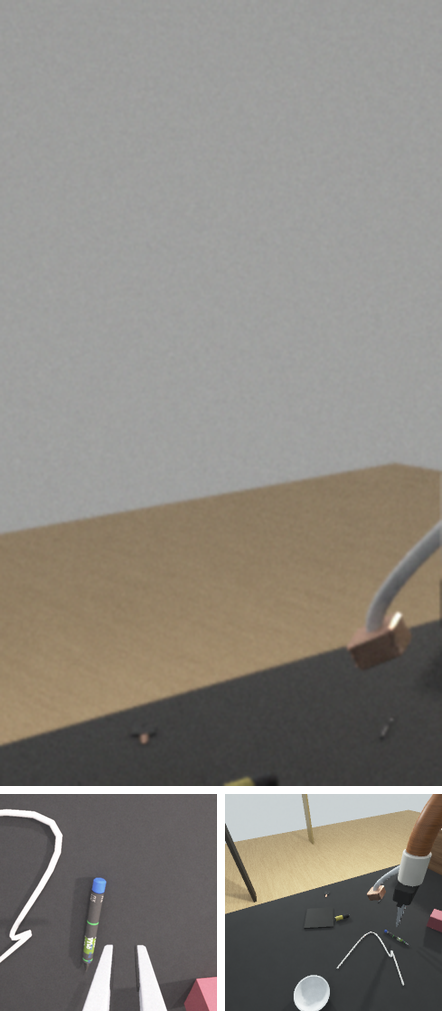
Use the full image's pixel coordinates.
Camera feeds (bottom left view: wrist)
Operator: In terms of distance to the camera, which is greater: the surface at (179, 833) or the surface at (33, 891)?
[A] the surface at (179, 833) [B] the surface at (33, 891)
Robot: B
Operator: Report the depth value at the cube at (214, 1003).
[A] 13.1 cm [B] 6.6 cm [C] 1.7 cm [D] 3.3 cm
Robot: A
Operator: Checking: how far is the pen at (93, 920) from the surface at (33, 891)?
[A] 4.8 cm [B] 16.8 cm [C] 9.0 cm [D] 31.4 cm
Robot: A
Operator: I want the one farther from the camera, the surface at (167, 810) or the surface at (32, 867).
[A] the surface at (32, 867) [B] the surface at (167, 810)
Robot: A
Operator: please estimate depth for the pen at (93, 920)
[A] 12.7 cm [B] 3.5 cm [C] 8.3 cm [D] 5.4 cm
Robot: A
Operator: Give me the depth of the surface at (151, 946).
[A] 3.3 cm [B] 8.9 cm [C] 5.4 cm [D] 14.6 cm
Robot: D
